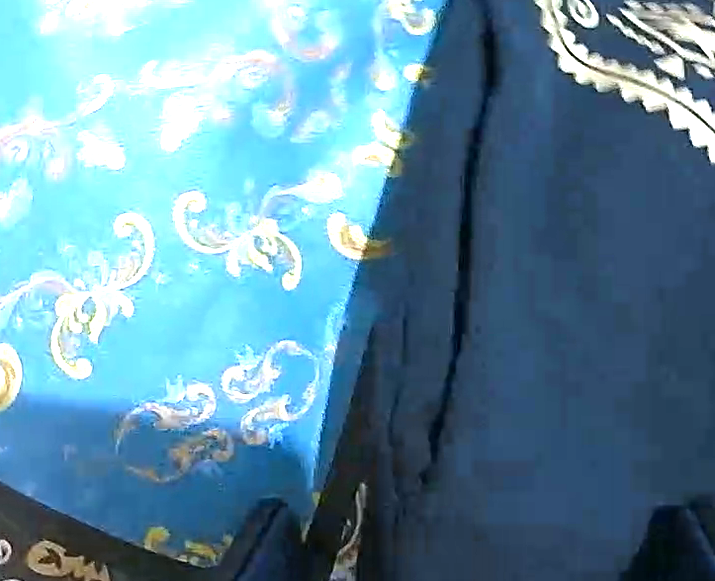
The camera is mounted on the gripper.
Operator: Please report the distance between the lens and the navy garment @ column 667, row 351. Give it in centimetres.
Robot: 10.8 cm.
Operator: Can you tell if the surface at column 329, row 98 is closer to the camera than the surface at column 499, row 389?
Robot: No.
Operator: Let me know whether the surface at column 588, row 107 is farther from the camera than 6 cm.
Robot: Yes.
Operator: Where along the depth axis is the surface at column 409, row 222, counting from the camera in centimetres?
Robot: 11.5 cm.
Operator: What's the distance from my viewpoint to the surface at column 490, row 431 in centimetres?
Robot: 10.1 cm.
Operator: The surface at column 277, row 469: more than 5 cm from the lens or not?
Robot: Yes.
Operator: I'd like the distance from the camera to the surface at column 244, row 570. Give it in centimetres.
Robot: 8.3 cm.
